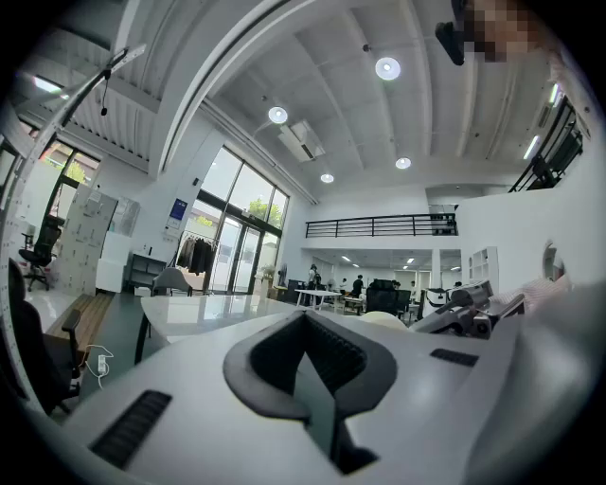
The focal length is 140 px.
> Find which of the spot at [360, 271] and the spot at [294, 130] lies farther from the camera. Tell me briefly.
The spot at [360, 271] is the more distant one.
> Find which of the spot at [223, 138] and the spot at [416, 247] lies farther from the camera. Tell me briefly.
The spot at [416, 247] is the more distant one.
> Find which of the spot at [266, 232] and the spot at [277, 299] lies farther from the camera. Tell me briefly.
The spot at [266, 232] is the more distant one.
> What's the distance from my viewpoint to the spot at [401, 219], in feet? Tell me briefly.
It's roughly 15.2 ft from the lens.
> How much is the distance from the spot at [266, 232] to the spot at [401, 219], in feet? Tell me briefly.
Close to 16.5 ft.
